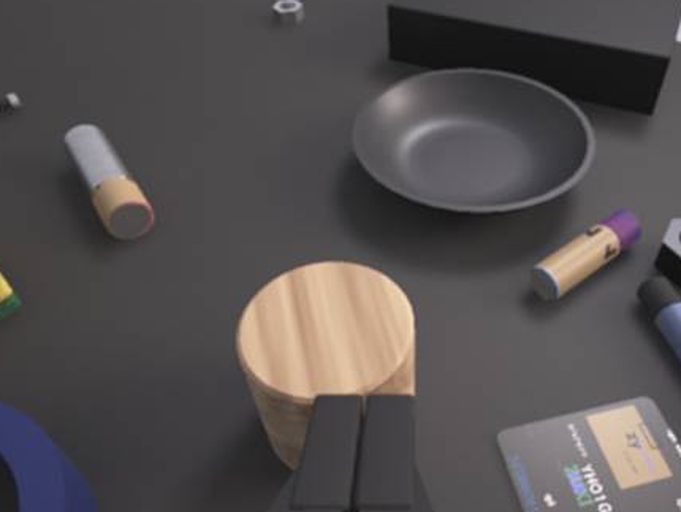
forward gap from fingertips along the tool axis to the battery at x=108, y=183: 5.3 inches
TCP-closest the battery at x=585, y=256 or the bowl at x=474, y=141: the battery
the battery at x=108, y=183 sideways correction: left: 4.5 inches
